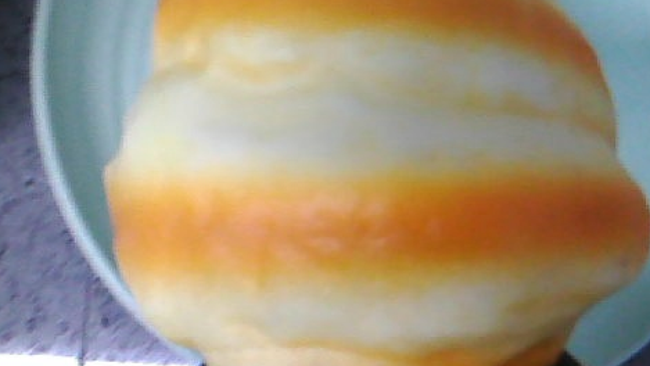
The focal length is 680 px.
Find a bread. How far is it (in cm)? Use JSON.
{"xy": [377, 204], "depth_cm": 7.5}
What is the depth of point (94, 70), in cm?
19.5
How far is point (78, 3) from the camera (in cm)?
18.9
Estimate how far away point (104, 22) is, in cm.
19.5
